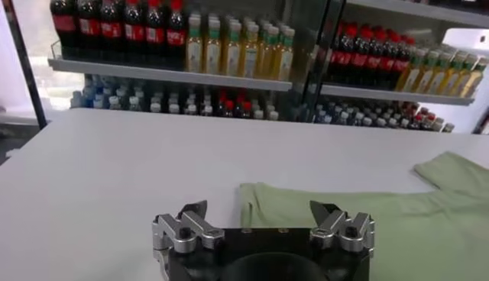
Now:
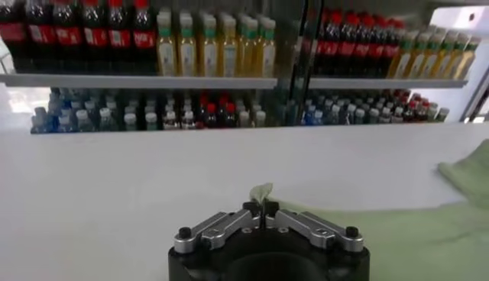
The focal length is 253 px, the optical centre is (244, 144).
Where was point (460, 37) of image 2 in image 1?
[469, 57]
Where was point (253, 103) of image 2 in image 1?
[267, 103]
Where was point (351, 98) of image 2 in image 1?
[360, 107]
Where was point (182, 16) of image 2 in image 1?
[211, 19]
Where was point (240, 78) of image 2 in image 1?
[258, 79]
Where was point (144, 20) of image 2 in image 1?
[178, 21]
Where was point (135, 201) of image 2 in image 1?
[178, 163]
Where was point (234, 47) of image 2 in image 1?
[255, 51]
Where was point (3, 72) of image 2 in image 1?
[52, 57]
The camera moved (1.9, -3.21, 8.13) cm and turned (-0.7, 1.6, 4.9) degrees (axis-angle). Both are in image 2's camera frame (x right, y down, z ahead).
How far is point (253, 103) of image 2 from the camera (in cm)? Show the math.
Same point in image 1: (267, 103)
Lens distortion: small
With the camera's turn undone = (267, 103) rotated by (0.7, -1.6, -4.9) degrees = (256, 98)
Disparity in y = 98 − 103 = -5 px, too small to triangulate
Depth ≈ 112.7 cm
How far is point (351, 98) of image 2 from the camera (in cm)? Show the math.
Same point in image 1: (360, 107)
Lens distortion: small
With the camera's turn undone = (360, 107) rotated by (0.7, -1.6, -4.9) degrees = (348, 95)
Disparity in x = 348 − 351 = -3 px, too small to triangulate
Depth ≈ 129.6 cm
